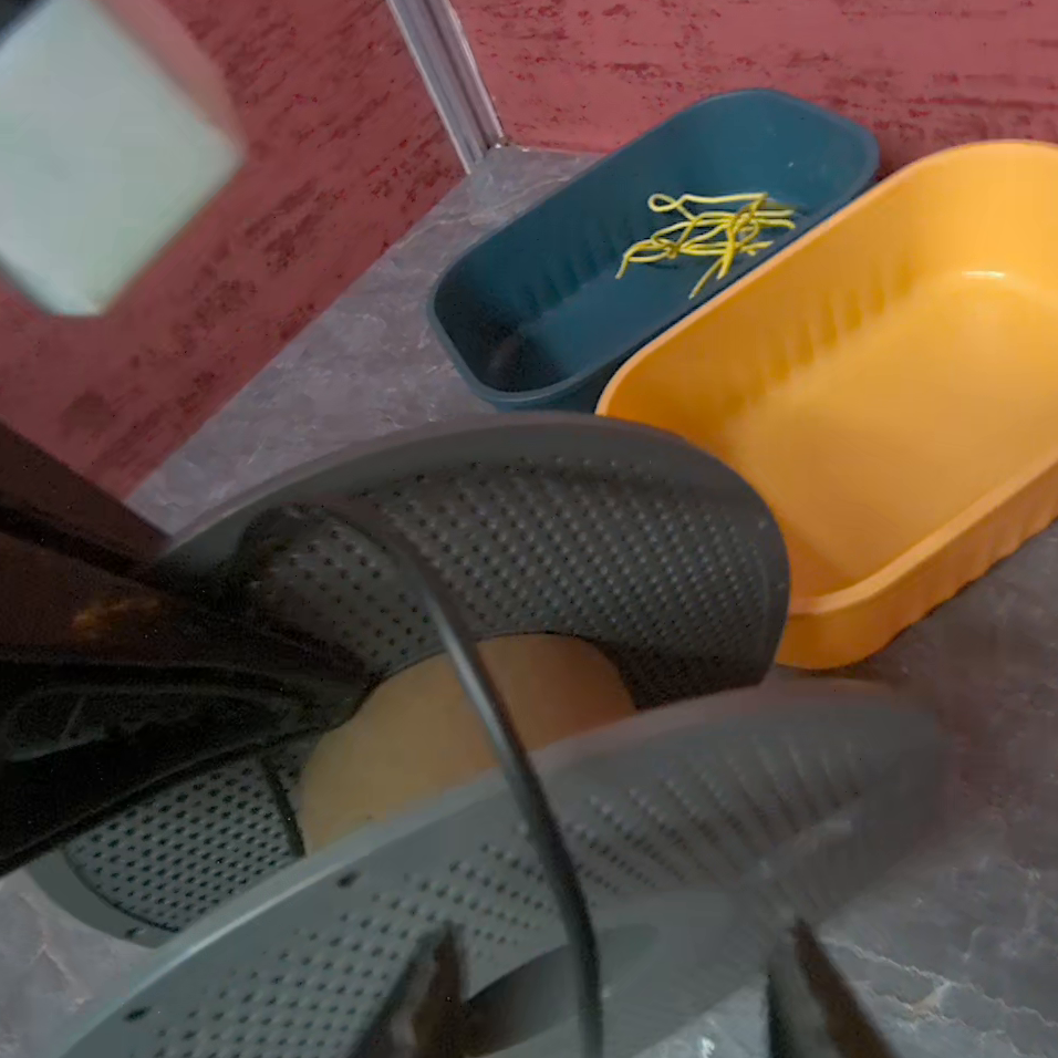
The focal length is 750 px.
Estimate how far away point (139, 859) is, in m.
0.170
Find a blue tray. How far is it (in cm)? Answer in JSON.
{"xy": [539, 321], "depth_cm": 49.6}
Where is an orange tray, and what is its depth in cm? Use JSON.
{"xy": [960, 353], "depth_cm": 36.8}
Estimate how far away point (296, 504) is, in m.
0.132
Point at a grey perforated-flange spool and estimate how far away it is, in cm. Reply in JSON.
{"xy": [583, 528], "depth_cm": 16.6}
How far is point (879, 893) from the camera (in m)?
0.253
